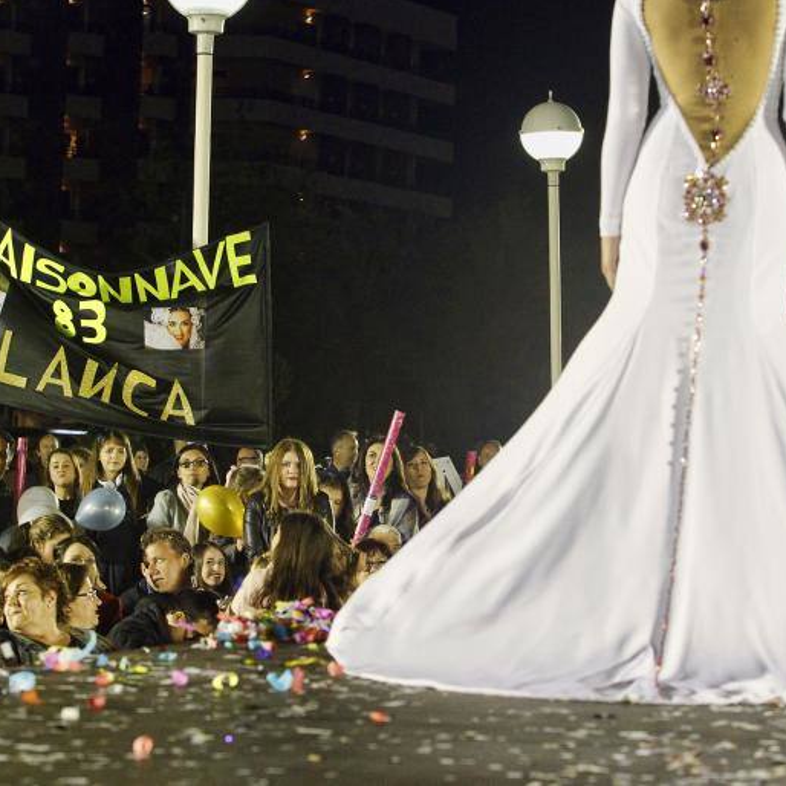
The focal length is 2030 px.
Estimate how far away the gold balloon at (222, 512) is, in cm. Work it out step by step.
Edges: (219, 485), (219, 537)
Actual size ≈ 28.4 cm
Size in the image = 537 − 485 = 52 px
Distance from the camera = focal length × actual size / size in the image = 2030 × 28.4 / 52 = 1108.7 cm
